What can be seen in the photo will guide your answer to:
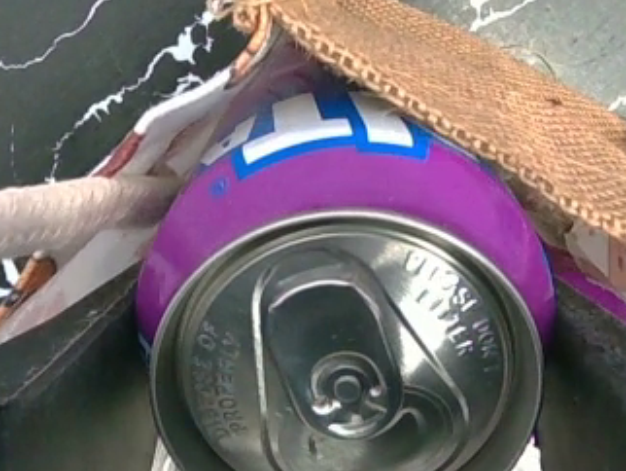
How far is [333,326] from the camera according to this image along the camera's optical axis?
10.4 cm

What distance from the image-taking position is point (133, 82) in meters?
0.27

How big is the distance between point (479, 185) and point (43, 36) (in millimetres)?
199

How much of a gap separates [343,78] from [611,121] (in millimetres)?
157

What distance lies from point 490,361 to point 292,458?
0.106ft

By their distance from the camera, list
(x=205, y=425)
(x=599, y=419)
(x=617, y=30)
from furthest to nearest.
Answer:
(x=617, y=30) → (x=205, y=425) → (x=599, y=419)

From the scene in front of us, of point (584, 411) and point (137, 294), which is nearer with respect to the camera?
point (584, 411)

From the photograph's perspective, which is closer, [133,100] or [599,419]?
[599,419]

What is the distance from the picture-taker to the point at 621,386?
3.41 inches

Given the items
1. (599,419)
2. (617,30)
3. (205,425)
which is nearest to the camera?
(599,419)

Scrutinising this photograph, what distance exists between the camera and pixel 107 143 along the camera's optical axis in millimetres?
272

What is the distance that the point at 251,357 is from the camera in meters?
0.11

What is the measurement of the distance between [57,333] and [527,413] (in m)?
0.07

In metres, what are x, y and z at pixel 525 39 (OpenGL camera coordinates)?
(0.073, 0.067, -0.255)

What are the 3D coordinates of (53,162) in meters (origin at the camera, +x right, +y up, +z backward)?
(-0.092, 0.026, -0.275)

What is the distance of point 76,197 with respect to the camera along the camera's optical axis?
0.11 meters

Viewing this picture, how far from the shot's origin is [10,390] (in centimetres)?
8.6

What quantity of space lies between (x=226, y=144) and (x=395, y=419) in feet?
0.17

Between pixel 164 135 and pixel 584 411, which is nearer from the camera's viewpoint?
pixel 584 411

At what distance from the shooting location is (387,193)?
0.10m

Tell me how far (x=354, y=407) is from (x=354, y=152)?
3.6cm

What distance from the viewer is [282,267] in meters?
0.10

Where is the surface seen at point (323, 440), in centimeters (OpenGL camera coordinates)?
(0.2, -2.9, -11.2)
